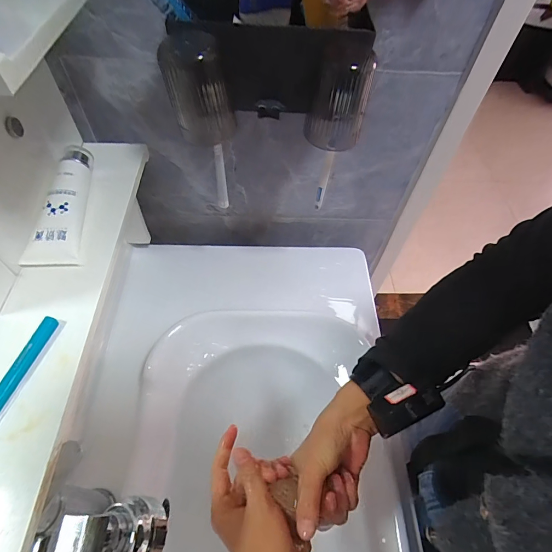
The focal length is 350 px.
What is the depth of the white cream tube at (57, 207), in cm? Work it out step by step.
Edges: (86, 149), (39, 265)
Physical size ≈ 14.7 cm
Apparent size = √((86 - 39)² + (265 - 149)²) = 125 px
Depth = focal length · physical size / apparent size = 350 · 14.7 / 125 = 41.2 cm
